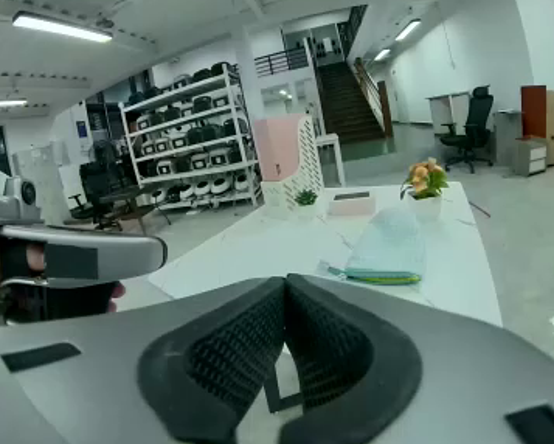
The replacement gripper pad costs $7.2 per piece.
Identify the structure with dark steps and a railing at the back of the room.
A staircase
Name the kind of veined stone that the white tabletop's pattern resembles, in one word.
Marble
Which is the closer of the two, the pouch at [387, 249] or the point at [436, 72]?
Of the pouch at [387, 249] and the point at [436, 72], the lower depth value goes to the pouch at [387, 249].
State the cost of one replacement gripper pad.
$7.2 per piece
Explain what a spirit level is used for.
A spirit level is used to check whether a surface is perfectly horizontal or vertical.
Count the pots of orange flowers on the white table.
There is one pot of orange flowers on the table.
